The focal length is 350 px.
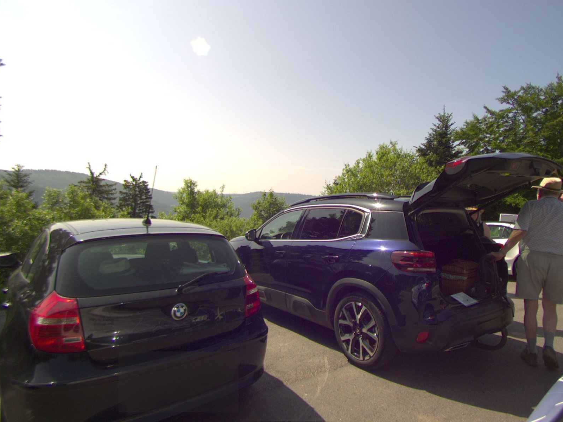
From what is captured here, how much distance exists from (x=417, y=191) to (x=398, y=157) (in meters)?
18.6

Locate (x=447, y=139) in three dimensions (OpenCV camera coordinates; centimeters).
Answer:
(1106, -461, 2292)

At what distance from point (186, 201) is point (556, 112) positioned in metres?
22.3

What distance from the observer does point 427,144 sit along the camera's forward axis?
75.1 feet

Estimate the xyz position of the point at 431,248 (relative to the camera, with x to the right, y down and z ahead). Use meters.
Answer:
(1.95, 0.46, 4.51)

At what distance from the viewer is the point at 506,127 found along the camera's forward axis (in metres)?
20.7

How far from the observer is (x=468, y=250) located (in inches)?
154

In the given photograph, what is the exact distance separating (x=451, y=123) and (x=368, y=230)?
23024 millimetres

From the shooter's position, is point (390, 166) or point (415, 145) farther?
point (415, 145)

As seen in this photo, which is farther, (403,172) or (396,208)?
(403,172)

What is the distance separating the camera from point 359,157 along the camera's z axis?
78.2ft

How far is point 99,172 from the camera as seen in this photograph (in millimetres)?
57291

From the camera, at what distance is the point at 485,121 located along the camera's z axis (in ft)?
70.2

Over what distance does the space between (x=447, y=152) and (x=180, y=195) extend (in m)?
17.2

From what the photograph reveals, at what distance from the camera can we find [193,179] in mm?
18084

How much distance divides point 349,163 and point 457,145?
329 inches

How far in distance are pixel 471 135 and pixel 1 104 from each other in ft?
74.9

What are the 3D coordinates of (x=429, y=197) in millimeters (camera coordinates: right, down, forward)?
(1381, -118, 3229)

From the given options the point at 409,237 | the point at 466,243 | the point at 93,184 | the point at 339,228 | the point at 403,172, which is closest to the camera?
the point at 409,237

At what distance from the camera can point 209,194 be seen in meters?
18.3

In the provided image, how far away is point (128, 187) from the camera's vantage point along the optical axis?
6001cm

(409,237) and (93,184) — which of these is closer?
(409,237)

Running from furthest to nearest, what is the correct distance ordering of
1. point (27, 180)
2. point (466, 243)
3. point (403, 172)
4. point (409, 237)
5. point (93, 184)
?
point (93, 184) → point (27, 180) → point (403, 172) → point (466, 243) → point (409, 237)
